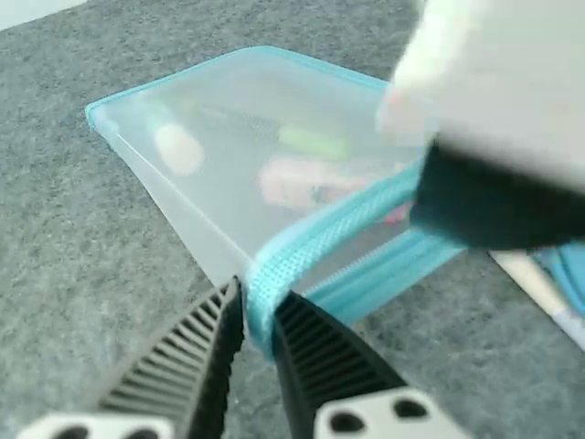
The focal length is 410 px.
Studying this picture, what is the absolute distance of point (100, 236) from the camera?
218 mm

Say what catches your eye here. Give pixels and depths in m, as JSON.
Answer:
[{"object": "pink-and-white eraser", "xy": [301, 182], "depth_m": 0.205}, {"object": "loose white pen", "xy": [525, 273], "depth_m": 0.181}]

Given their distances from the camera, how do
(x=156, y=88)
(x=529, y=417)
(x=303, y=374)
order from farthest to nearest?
(x=156, y=88) > (x=529, y=417) > (x=303, y=374)

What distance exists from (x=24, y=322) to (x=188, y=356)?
0.15 m

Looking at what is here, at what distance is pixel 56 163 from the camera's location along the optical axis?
245mm

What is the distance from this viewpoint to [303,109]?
0.796 feet

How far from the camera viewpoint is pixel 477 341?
6.70 inches

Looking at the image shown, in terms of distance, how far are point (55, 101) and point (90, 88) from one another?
24 mm

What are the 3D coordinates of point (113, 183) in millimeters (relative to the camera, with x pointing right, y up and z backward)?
(-100, 23, -233)

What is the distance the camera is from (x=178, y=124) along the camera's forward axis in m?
0.24

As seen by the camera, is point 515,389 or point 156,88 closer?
point 515,389

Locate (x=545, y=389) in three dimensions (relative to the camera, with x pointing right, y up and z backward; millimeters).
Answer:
(98, -64, -160)

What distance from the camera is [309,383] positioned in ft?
0.28

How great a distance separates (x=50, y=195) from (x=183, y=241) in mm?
86

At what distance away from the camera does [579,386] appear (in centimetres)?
15.8

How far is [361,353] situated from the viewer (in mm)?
92

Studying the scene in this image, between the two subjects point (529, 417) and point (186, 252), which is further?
point (186, 252)

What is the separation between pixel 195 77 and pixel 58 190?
0.11 metres
